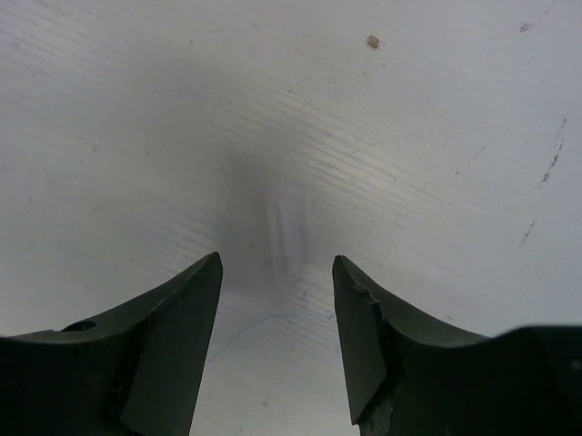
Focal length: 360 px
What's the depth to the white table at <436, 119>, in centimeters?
roughly 17.4 centimeters

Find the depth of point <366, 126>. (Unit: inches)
roughly 6.8 inches

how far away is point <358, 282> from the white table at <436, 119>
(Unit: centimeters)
roughly 10.7 centimeters

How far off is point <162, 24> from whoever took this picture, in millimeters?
roughly 159 millimeters

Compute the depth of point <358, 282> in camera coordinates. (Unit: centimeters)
roughly 10.9 centimeters

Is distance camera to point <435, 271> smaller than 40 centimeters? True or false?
true

